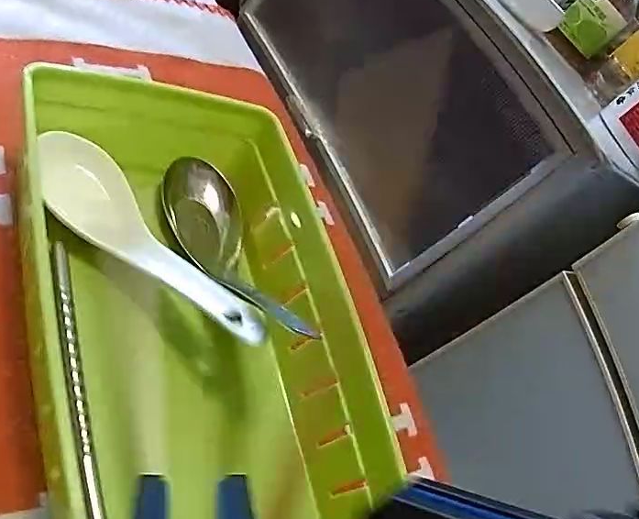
pixel column 357, row 30 depth (from camera): 755 mm.
estimated depth of pixel column 476, row 304: 688 mm.
d_depth(pixel column 419, row 79, pixel column 377, row 511): 579 mm.
